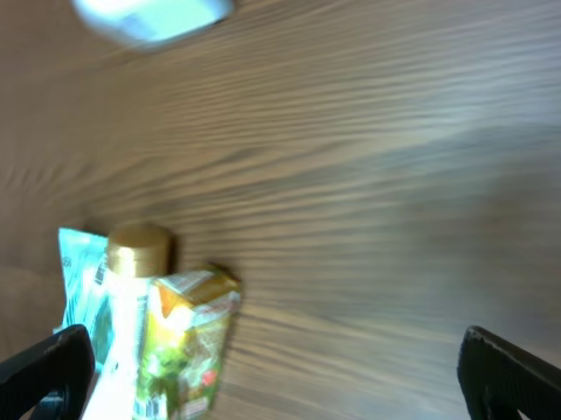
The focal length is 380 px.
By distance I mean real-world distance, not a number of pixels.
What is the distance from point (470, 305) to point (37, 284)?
0.455 m

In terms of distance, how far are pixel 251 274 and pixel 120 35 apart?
0.781 ft

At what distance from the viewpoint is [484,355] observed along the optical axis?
8.5 centimetres

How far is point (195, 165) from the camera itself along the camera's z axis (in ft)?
1.001

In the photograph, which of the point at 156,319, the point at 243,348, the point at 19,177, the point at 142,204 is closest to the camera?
the point at 156,319

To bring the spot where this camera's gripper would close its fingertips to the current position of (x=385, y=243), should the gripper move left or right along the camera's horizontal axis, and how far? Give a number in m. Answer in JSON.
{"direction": "right", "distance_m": 0.068}

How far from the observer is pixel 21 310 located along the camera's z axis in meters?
0.466

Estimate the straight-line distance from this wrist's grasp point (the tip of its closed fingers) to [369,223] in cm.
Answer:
16.2

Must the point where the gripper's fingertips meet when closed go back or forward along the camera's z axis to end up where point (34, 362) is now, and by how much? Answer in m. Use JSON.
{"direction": "back", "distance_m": 0.022}

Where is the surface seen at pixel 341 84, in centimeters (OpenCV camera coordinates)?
(3.9, -8.0, 24.1)

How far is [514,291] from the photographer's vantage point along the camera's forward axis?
209 mm

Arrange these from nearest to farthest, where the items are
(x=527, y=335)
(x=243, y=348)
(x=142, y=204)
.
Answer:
(x=527, y=335)
(x=243, y=348)
(x=142, y=204)

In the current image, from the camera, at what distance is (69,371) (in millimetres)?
85

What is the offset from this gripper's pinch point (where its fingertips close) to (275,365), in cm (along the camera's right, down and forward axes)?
(-0.2, 8.6, 19.7)

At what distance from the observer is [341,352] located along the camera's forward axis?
0.264m

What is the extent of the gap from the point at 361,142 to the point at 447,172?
0.053 metres

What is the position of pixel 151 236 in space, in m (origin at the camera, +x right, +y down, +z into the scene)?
(-0.106, 0.021, 0.308)

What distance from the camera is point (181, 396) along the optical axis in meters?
0.287

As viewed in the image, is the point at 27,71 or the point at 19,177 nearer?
the point at 27,71

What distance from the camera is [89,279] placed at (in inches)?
13.47

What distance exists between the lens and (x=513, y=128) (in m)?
0.201

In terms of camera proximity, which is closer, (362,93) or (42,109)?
(362,93)

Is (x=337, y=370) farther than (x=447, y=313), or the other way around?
(x=337, y=370)

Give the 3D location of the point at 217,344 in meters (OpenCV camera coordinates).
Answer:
(-0.048, 0.104, 0.292)

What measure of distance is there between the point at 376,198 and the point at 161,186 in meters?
0.185

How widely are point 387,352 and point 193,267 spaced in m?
0.166

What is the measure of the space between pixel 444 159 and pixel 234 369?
0.229m
